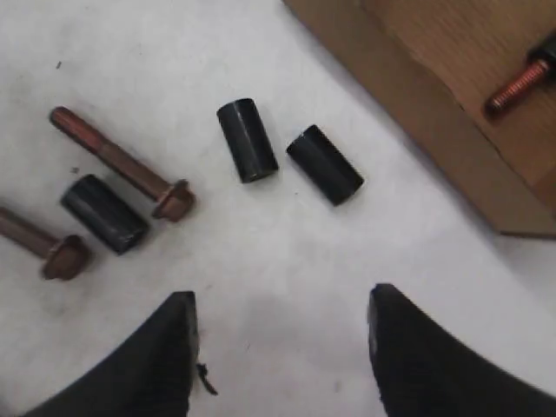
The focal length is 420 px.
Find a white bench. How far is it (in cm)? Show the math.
Location: (261, 252)
Endpoints: (9, 208), (466, 208)
Apparent size = 466 - 9 = 457 px
True size ≈ 21.9 cm
Distance from the camera = focal length * true size / apparent size = 420 * 21.9 / 457 = 20.1 cm
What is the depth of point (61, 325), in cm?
20.1
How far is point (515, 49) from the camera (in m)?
0.211
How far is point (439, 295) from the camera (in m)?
0.198
